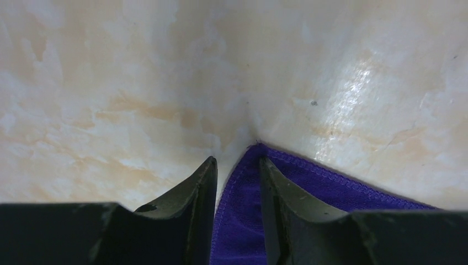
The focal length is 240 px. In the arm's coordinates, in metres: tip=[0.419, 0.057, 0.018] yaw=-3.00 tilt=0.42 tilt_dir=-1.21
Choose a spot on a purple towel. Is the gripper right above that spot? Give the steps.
Purple towel: at (238, 245)
Where the gripper would land: (238, 162)
Gap right in the picture: about 0.001 m
Gap up in the picture: about -0.074 m
Picture right, in the arm's axes = (cos(yaw), sin(yaw)) = (cos(-3.00), sin(-3.00)) = (-0.990, -0.141)
Picture up, in the arm's axes = (-sin(yaw), cos(yaw)) = (0.141, -0.990)
Move = gap right * picture right + gap up * picture up = 0.001 * (-0.990, -0.141) + (-0.074) * (0.141, -0.990) = (-0.011, 0.073) m
Goal = tip + move = (0.419, 0.057) + (-0.011, 0.073) = (0.408, 0.130) m
Distance to move = sqrt((-0.011)^2 + 0.073^2) = 0.074 m
Lined up (within 0.02 m)? 0.074 >= 0.02, so no
